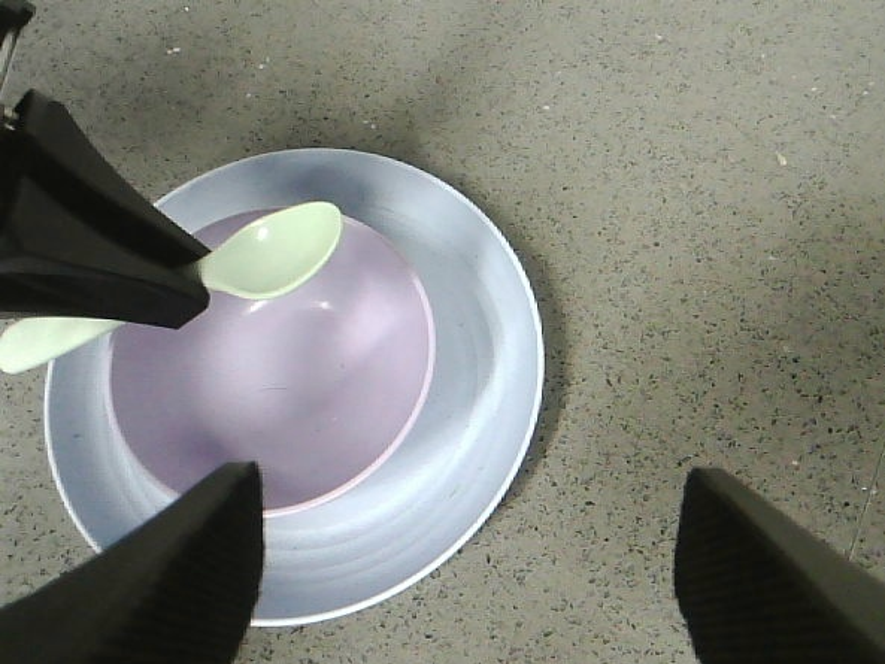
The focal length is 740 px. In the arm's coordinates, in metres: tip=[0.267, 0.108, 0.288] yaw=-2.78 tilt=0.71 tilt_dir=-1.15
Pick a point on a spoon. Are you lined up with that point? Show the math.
Spoon: at (276, 252)
Where the gripper would land if lowered vertically: (491, 568)
Gap right in the picture ≈ -0.076 m
Gap up in the picture ≈ 0.102 m
Picture right, in the arm's axes = (cos(yaw), sin(yaw)) = (cos(-2.78), sin(-2.78)) = (-0.935, -0.354)
Picture up, in the arm's axes = (-sin(yaw), cos(yaw)) = (0.354, -0.935)
Move = gap right × picture right + gap up × picture up = -0.076 × (-0.935, -0.354) + 0.102 × (0.354, -0.935) = (0.107, -0.068) m
Target = tip + move = (0.267, 0.108) + (0.107, -0.068) = (0.374, 0.040) m
Length of the move = √(0.107² + (-0.068)²) = 0.127 m
Lined up (within 0.02 m)? 0.127 ≥ 0.02, so no
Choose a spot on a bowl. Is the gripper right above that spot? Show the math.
Bowl: at (303, 384)
Where the gripper would land if lowered vertically: (491, 568)
Gap right in the picture ≈ -0.088 m
Gap up in the picture ≈ 0.081 m
Picture right, in the arm's axes = (cos(yaw), sin(yaw)) = (cos(-2.78), sin(-2.78)) = (-0.935, -0.354)
Picture up, in the arm's axes = (-sin(yaw), cos(yaw)) = (0.354, -0.935)
Move = gap right × picture right + gap up × picture up = -0.088 × (-0.935, -0.354) + 0.081 × (0.354, -0.935) = (0.111, -0.045) m
Target = tip + move = (0.267, 0.108) + (0.111, -0.045) = (0.378, 0.063) m
Length of the move = √(0.111² + (-0.045)²) = 0.120 m
Lined up (within 0.02 m)? 0.120 ≥ 0.02, so no
